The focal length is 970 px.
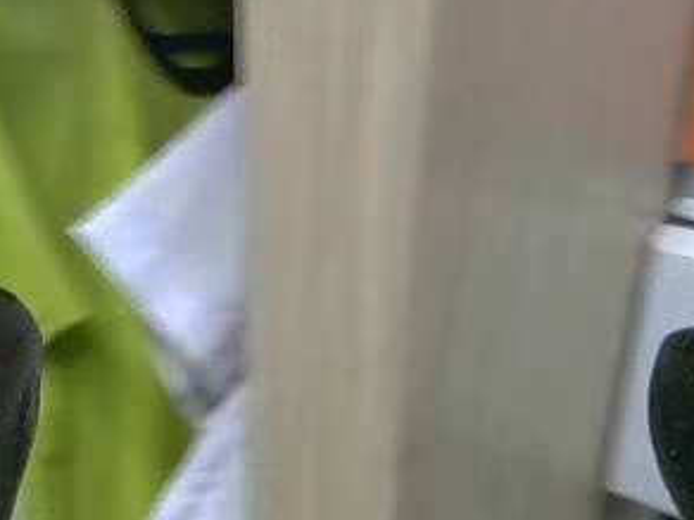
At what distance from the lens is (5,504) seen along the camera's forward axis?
3.53 inches

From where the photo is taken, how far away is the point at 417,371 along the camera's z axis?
0.211 m

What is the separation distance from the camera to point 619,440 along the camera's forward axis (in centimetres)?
44.6

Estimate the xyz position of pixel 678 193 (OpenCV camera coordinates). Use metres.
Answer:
(0.141, -0.028, 0.422)

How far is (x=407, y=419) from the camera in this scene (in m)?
0.212

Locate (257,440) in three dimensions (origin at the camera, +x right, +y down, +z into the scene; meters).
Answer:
(-0.021, 0.044, 0.231)

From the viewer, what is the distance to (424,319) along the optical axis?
0.206m

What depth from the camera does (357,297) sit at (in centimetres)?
20.0

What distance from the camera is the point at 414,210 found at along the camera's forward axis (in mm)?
188

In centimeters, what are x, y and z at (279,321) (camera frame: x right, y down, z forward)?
(-1.5, 1.4, 21.3)

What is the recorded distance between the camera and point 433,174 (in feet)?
0.626

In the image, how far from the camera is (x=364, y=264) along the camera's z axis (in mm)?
196
